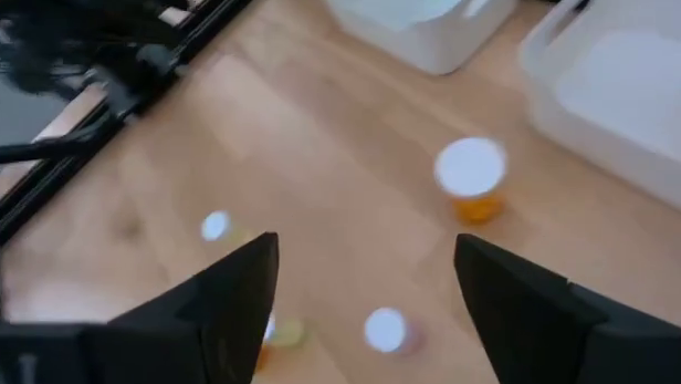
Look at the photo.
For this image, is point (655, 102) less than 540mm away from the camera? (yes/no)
Yes
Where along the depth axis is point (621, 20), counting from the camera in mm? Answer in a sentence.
The distance between the camera and point (621, 20) comes out to 311mm.
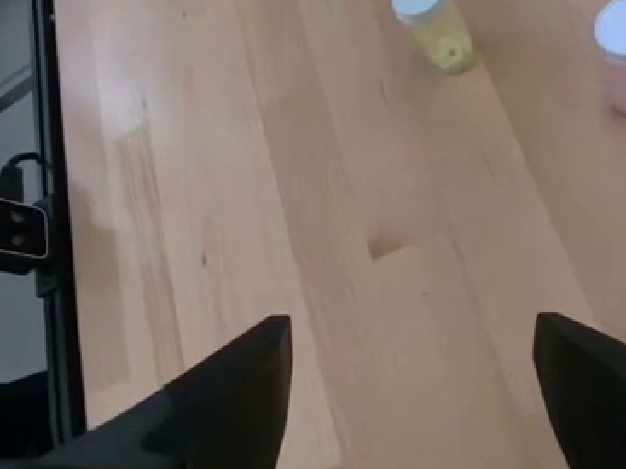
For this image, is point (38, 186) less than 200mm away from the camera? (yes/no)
No
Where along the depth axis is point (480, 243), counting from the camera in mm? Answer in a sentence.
The distance between the camera and point (480, 243) comes out to 270mm.
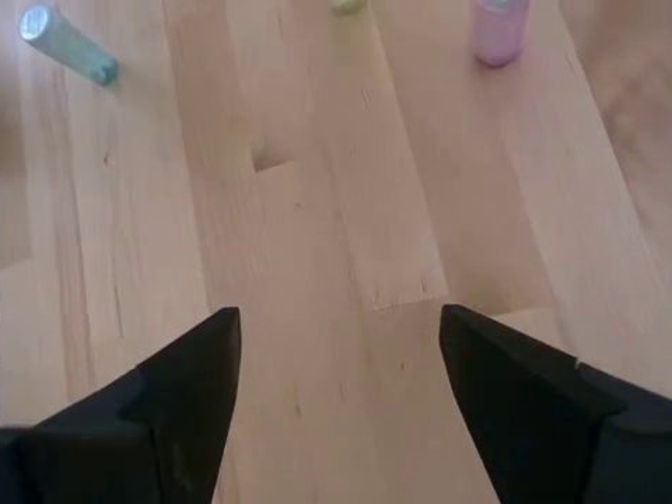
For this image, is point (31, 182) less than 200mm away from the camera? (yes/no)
No
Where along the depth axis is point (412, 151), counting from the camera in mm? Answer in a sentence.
The distance between the camera and point (412, 151) comes out to 257mm.
